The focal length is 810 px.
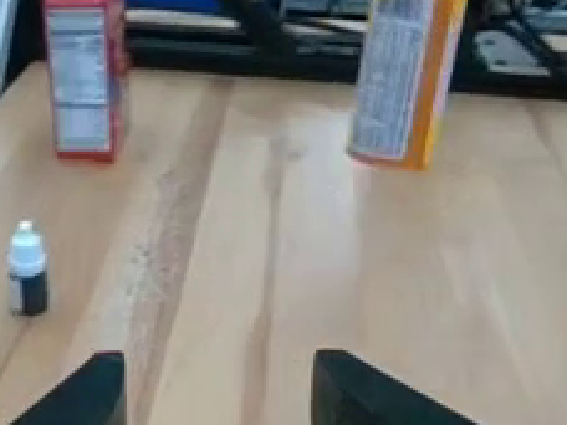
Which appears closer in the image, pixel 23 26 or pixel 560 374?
pixel 560 374

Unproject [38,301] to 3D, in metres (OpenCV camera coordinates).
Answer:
(-0.123, 0.045, 0.388)

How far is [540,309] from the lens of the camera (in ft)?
1.467

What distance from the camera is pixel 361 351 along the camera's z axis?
15.65 inches

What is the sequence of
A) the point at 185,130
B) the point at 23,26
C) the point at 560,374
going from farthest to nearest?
the point at 23,26 → the point at 185,130 → the point at 560,374

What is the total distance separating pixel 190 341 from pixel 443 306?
13.8 centimetres

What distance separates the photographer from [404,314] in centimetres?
42.9

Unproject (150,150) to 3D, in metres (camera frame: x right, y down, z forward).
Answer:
(-0.097, -0.044, 0.571)

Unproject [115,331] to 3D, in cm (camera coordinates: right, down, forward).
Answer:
(-8.3, 5.9, 38.7)

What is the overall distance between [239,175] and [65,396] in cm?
46.6

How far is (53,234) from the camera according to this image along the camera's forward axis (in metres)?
0.458

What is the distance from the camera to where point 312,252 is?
0.472 m

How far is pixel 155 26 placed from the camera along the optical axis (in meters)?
0.753

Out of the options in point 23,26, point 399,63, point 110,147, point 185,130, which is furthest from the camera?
point 23,26

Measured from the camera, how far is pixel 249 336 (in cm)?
39.8

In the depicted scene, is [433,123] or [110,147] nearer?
[433,123]

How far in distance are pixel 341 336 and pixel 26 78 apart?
0.403 metres

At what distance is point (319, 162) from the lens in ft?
1.889

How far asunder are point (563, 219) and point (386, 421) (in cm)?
48.0

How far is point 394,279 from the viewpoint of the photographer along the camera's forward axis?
0.458 metres

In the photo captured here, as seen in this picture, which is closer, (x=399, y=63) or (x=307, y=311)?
(x=399, y=63)

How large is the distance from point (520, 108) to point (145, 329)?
1.400 ft

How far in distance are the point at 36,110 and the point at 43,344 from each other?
0.962 feet
